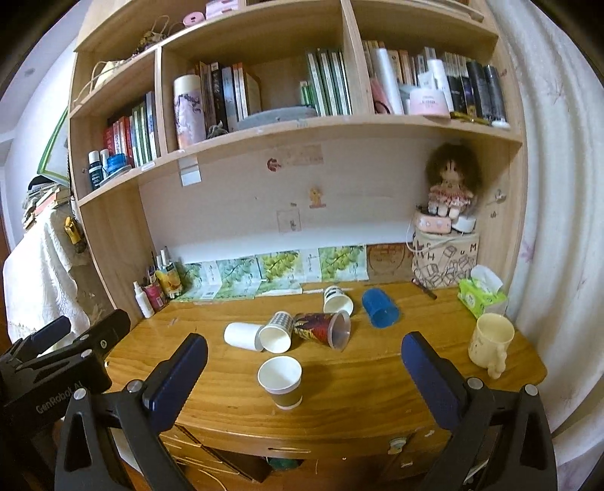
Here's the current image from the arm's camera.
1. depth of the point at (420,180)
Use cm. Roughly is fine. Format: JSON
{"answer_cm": 63}
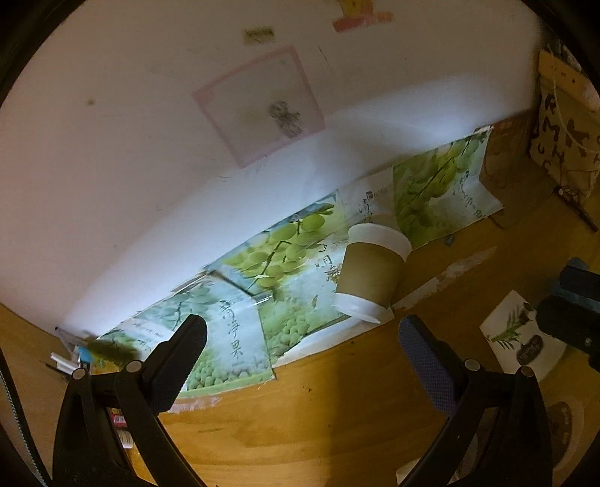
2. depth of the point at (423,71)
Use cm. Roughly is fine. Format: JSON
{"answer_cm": 13}
